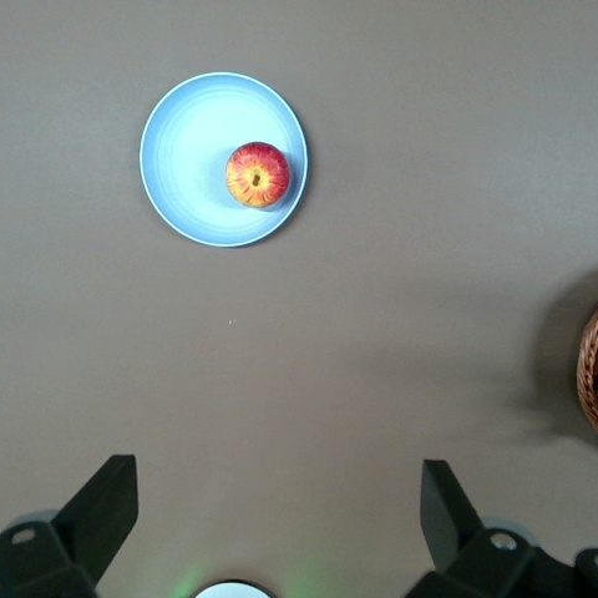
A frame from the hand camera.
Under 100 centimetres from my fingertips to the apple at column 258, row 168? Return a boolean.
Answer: True
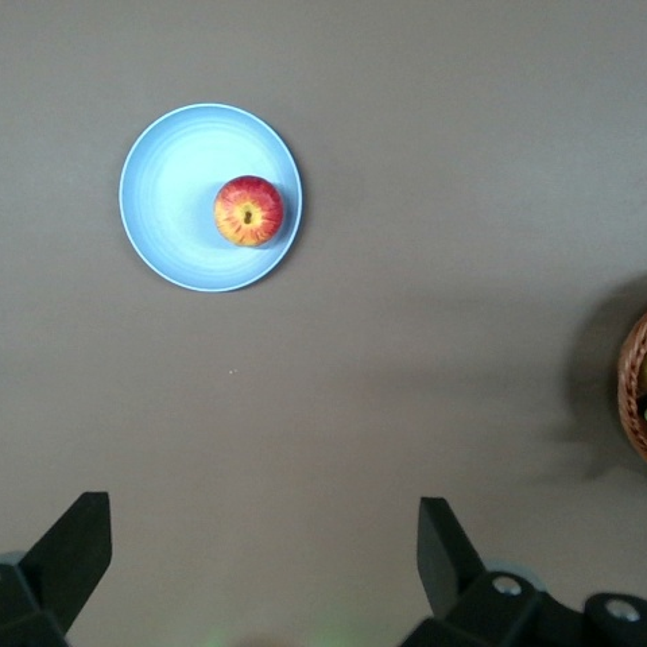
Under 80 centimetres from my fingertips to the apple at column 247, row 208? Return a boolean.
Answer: True
